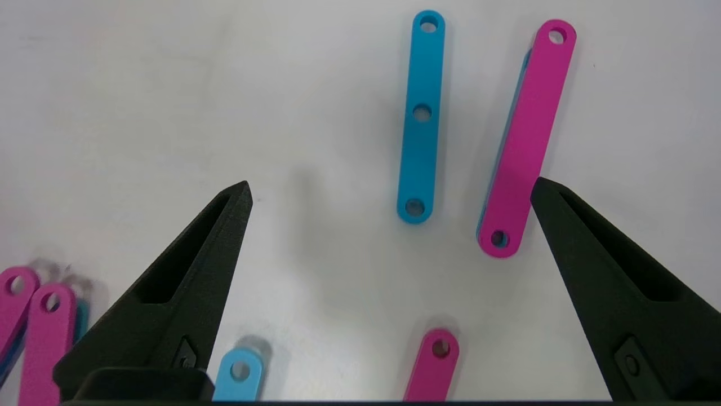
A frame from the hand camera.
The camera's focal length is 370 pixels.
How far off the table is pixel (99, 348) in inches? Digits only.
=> 4.7
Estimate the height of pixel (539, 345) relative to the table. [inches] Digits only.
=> 0.0
